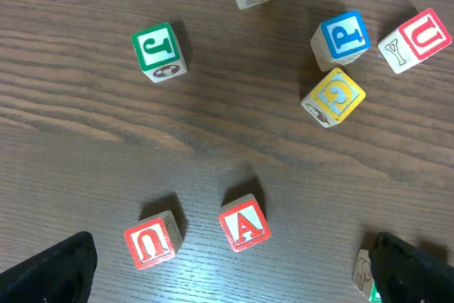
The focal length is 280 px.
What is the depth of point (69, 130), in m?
0.23
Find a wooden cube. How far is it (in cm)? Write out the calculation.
Position in the image: (154, 238)
Opposite edges: (145, 219), (162, 260)
Size in the image = √((162 - 145)² + (260 - 219)²) = 44 px
True size ≈ 3.2 cm
Depth = focal length × true size / size in the image = 280 × 3.2 / 44 = 20.4 cm
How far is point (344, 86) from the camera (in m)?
0.20
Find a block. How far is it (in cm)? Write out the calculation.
Position in the image: (421, 36)
Opposite edges: (403, 24), (425, 59)
Size in the image = √((425 - 403)² + (59 - 24)²) = 41 px
True size ≈ 3.0 cm
Depth = focal length × true size / size in the image = 280 × 3.0 / 41 = 20.5 cm
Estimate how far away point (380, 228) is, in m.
0.23
